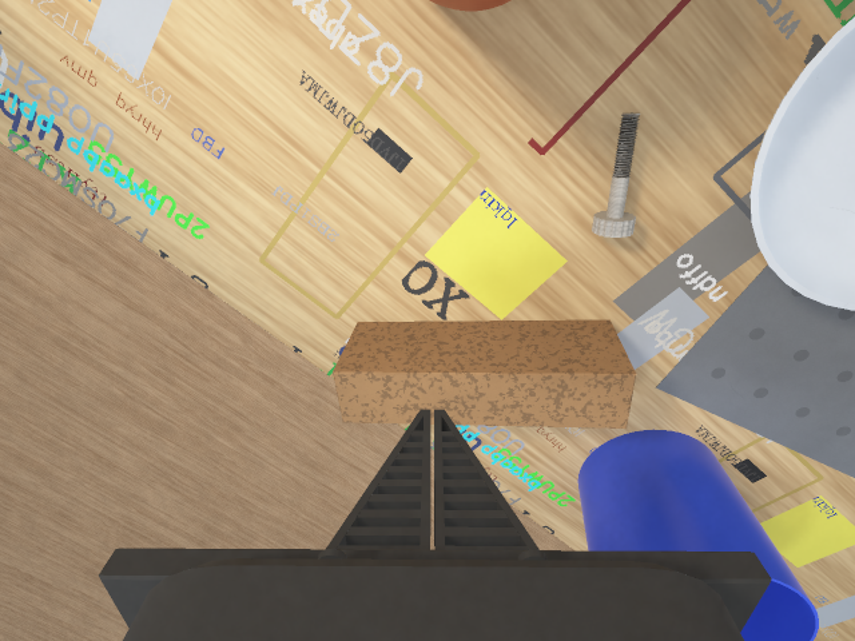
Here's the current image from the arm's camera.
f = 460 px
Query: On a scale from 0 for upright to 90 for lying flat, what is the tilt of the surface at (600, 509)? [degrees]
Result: 3
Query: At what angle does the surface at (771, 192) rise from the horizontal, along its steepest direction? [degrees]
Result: 40
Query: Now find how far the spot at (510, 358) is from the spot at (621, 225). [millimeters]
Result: 82
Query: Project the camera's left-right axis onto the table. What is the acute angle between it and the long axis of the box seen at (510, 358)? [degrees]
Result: 4
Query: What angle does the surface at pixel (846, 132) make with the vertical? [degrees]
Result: 90
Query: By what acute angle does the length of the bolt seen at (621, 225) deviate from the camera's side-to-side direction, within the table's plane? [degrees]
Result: 88
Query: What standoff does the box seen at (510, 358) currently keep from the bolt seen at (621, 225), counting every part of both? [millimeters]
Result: 54
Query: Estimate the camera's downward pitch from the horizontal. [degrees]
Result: 60
